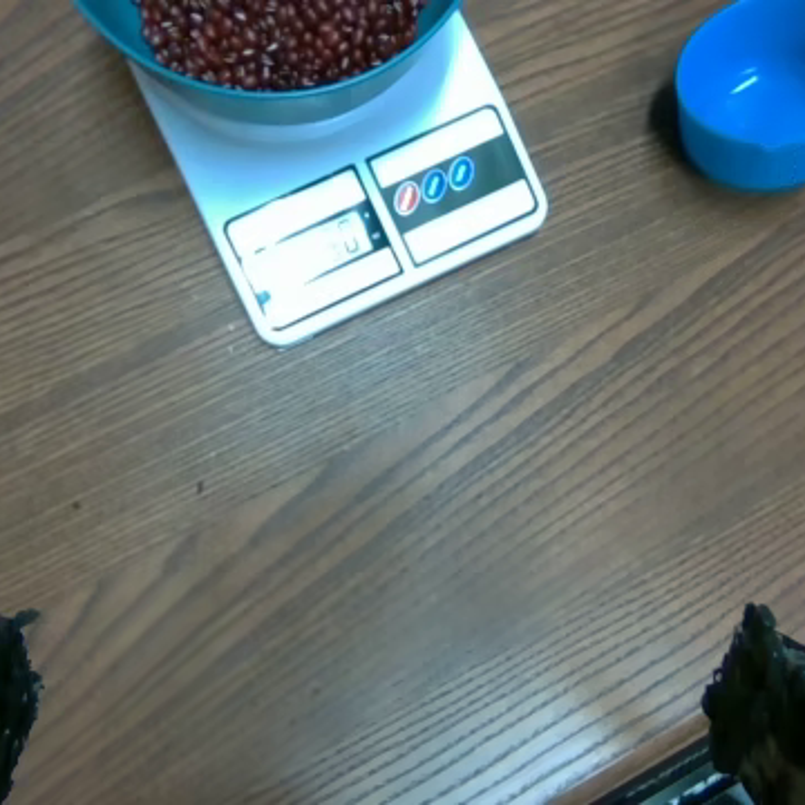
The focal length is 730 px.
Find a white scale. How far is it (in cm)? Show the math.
Position in the image: (354, 202)
Endpoints: (201, 212), (491, 77)
Size in the image = sqrt((491 - 201)**2 + (212 - 77)**2) = 320 px
True size ~ 15.1 cm
Distance = focal length * true size / size in the image = 730 * 15.1 / 320 = 34.4 cm
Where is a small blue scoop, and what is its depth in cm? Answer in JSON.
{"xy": [792, 65], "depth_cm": 34.9}
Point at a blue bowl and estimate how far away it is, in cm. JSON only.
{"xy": [294, 108], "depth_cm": 27.4}
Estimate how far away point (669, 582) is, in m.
0.356
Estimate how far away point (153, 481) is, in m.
0.343
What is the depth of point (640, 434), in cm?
36.0
